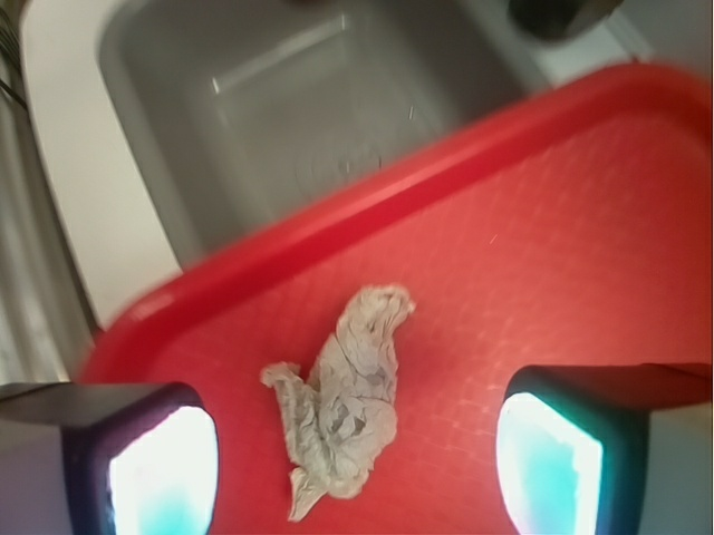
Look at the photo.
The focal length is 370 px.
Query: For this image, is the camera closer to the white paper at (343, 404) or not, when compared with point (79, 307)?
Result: Yes.
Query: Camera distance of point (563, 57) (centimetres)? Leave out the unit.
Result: 15.9
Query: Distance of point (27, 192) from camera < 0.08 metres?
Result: No.
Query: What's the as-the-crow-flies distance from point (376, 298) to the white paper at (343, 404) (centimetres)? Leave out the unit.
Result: 3.6
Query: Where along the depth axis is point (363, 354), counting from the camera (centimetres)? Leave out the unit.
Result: 11.2
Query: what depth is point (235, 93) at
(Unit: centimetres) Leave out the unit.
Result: 20.2
